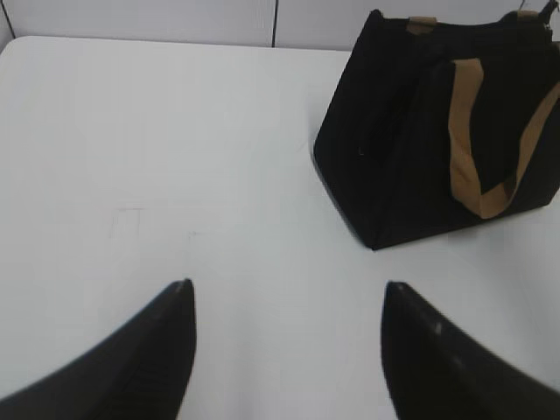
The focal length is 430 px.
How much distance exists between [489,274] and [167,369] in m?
0.400

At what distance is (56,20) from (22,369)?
517 millimetres

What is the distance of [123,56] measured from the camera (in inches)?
25.58

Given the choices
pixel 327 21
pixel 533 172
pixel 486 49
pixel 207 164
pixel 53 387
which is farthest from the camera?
pixel 327 21

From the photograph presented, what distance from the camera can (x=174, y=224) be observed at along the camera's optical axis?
44.3cm

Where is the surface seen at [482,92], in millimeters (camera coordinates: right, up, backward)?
(150, 80, -326)

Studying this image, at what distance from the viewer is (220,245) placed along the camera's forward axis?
429mm

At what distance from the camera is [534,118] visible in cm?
35.5

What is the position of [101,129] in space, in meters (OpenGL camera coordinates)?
(-0.224, 0.085, -0.533)

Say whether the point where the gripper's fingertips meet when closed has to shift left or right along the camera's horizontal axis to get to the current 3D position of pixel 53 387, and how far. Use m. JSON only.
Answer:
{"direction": "left", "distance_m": 0.039}

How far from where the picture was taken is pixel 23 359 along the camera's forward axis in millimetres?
344

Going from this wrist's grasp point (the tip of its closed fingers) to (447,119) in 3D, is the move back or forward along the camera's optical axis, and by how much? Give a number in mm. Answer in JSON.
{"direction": "forward", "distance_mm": 214}

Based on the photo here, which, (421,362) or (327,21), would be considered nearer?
(421,362)

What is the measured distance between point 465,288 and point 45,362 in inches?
14.57

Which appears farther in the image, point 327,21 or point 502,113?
point 327,21

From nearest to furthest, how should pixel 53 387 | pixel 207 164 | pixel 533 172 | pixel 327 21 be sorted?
pixel 53 387 < pixel 533 172 < pixel 207 164 < pixel 327 21

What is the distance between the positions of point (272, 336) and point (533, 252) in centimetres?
28.3

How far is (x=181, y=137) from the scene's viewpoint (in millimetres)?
535

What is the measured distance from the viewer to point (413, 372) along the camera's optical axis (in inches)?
3.75

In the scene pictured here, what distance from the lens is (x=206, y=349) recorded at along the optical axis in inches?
14.08

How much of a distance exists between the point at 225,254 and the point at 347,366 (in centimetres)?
15.3

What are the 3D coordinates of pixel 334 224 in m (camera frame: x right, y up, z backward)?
(0.055, -0.028, -0.456)

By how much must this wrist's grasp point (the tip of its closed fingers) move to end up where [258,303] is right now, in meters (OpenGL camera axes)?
(-0.024, -0.063, -0.268)

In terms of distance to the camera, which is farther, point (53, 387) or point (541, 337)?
point (541, 337)

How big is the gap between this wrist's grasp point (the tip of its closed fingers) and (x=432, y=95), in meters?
0.250

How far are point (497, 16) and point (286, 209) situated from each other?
0.468m

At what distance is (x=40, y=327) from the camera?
0.363m
